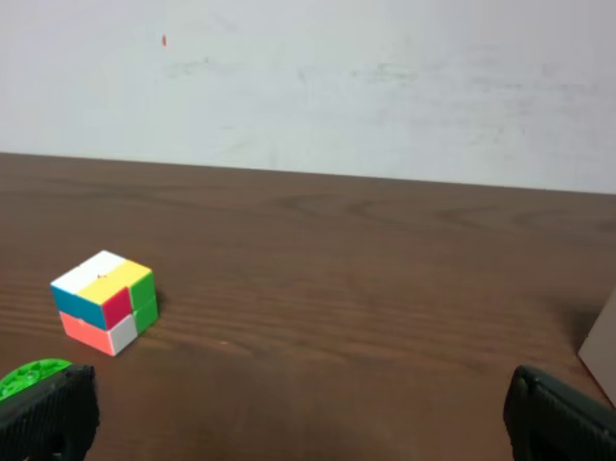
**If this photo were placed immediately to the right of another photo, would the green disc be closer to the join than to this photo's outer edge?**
Yes.

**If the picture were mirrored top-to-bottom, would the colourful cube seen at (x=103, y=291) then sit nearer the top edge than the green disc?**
No.

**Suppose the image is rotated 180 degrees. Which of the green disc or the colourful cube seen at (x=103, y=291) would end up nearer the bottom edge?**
The colourful cube.

